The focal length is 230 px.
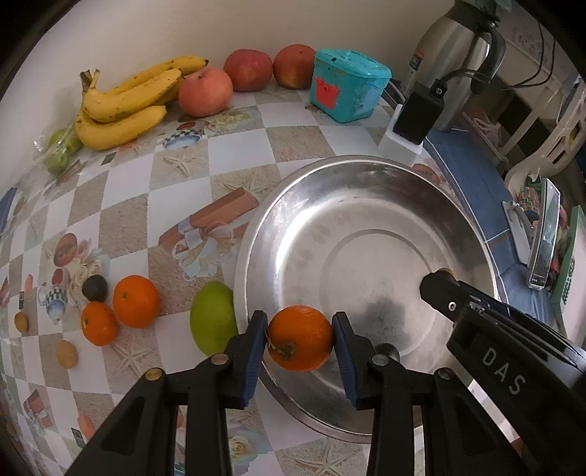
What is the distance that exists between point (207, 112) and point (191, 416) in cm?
29.7

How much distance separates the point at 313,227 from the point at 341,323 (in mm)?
100

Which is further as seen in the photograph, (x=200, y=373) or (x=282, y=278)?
(x=282, y=278)

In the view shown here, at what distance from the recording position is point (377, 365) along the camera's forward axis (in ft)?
0.248

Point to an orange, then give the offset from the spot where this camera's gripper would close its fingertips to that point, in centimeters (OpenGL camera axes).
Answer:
[299,339], offset (0.2, -0.5, 2.5)

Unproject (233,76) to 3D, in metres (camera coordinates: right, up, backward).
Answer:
(-0.090, 0.254, -0.230)

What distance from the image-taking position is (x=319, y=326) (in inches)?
4.35

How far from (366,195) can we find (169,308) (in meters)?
0.201

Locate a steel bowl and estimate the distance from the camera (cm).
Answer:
(366, 205), 20.4 cm

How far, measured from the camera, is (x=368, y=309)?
0.172 meters

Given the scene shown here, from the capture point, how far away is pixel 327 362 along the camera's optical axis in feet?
0.502

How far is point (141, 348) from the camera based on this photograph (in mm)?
140

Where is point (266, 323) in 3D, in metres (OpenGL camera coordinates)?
(-0.017, -0.036, -0.119)

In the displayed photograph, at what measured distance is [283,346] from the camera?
0.346ft

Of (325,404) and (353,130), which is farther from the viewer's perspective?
(353,130)

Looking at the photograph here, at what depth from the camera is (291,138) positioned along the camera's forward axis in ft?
0.747

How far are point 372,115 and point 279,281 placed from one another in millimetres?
281

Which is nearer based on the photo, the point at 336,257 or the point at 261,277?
the point at 261,277

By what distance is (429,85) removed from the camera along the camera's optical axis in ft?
0.795
